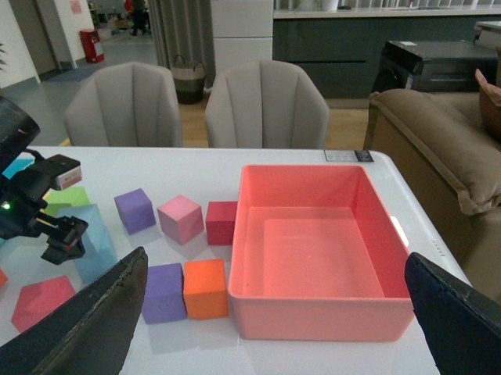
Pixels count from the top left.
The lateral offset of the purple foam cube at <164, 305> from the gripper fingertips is 5.1 in to the left.
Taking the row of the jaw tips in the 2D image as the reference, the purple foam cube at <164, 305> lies below it.
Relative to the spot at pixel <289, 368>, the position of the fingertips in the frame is higher.
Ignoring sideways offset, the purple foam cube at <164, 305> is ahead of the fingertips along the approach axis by 8.6 in.
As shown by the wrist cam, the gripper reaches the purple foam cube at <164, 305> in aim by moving down.
